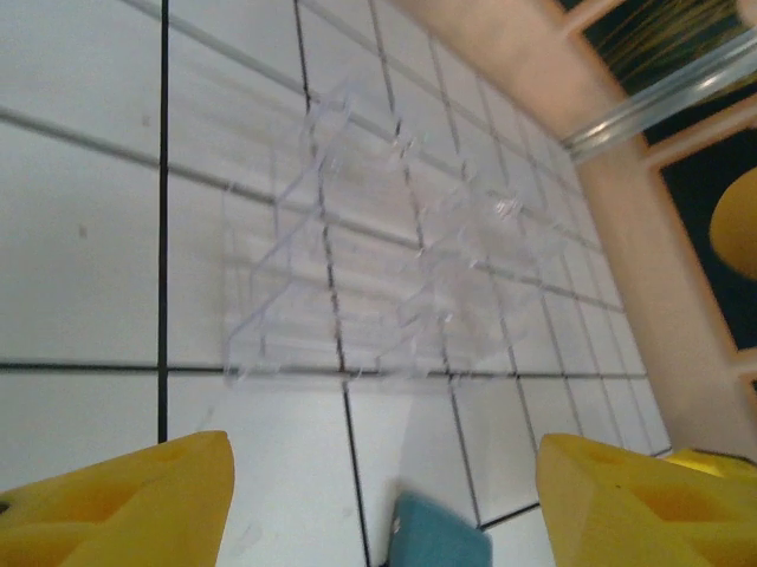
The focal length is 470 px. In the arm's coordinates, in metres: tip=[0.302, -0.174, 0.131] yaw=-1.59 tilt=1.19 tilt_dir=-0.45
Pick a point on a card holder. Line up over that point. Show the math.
Card holder: at (322, 225)
Spot straight below the gripper: (137, 503)
Error right in the picture ~ 0.070 m
Error up in the picture ~ 0.163 m
Picture right, in the arm's axes = (cos(yaw), sin(yaw)) = (cos(-1.59), sin(-1.59)) = (-0.019, -1.000)
Picture up, in the arm's axes = (-sin(yaw), cos(yaw)) = (1.000, -0.019)
Move = error right * picture right + error up * picture up = 0.070 * (-0.019, -1.000) + 0.163 * (1.000, -0.019) = (0.162, -0.073) m
New position = tip + move = (0.302, -0.174) + (0.162, -0.073) = (0.464, -0.247) m
Distance to move = sqrt(0.162**2 + (-0.073)**2) = 0.178 m
Lined up before moving (within 0.02 m)? 0.178 >= 0.02, so no
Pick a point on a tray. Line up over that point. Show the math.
Tray: at (379, 272)
Spot straight below the gripper: (137, 503)
Error right in the picture ~ 0.120 m
Error up in the picture ~ 0.151 m
Picture right, in the arm's axes = (cos(yaw), sin(yaw)) = (cos(-1.59), sin(-1.59)) = (-0.019, -1.000)
Picture up, in the arm's axes = (-sin(yaw), cos(yaw)) = (1.000, -0.019)
Move = error right * picture right + error up * picture up = 0.120 * (-0.019, -1.000) + 0.151 * (1.000, -0.019) = (0.149, -0.123) m
New position = tip + move = (0.302, -0.174) + (0.149, -0.123) = (0.451, -0.297) m
Distance to move = sqrt(0.149**2 + (-0.123)**2) = 0.193 m
Lined up before moving (within 0.02 m)? 0.193 >= 0.02, so no
